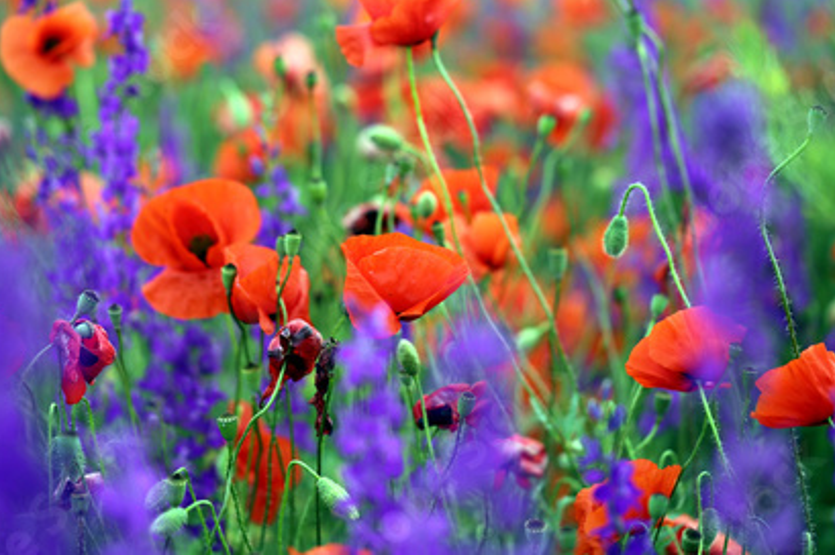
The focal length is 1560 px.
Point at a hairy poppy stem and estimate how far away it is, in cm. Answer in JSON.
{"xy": [450, 219], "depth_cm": 81.8}
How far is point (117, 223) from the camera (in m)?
0.88
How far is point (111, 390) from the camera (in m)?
0.87
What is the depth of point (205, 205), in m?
0.78
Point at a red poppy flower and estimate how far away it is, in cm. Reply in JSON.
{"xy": [192, 243], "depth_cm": 78.1}
